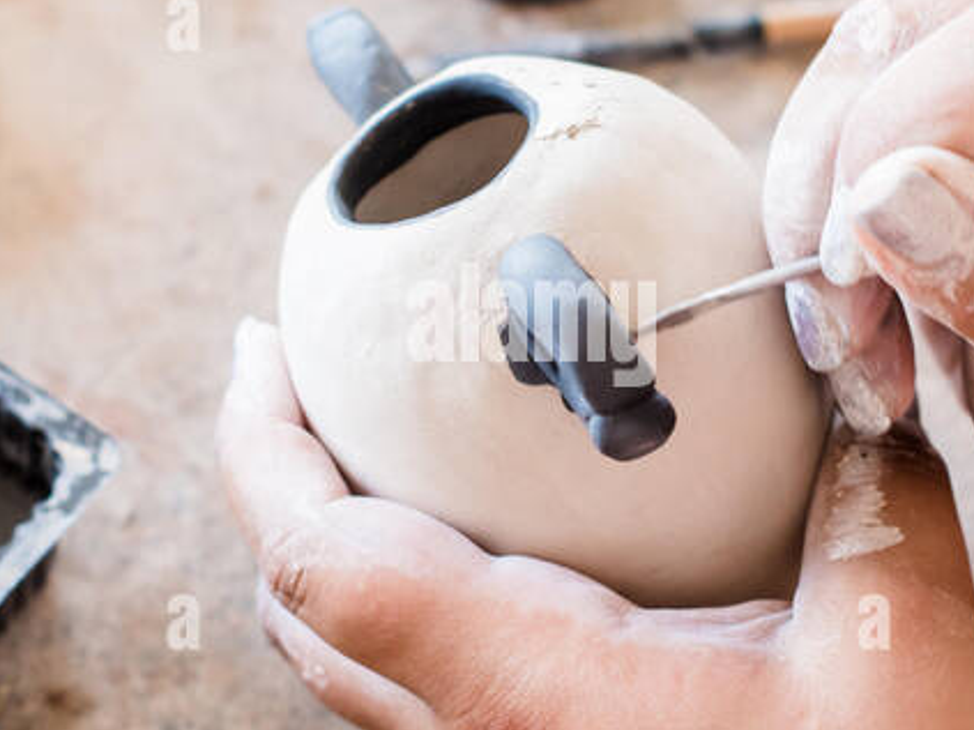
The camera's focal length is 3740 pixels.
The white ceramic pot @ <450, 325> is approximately 0.091 m in width.
